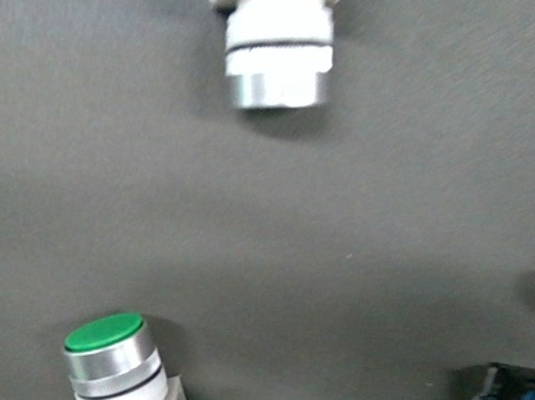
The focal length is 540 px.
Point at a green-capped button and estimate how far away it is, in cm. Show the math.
Location: (108, 331)
Edges: (65, 345), (142, 319)
Size in pixels = sqrt((142 - 65)**2 + (345 - 319)**2) = 81 px
Physical size ~ 2.4 cm
Distance from the camera = focal length * physical size / size in pixels = 540 * 2.4 / 81 = 16.0 cm
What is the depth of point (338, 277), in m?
0.17
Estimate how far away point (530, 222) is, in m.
0.17
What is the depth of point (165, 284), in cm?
17.6
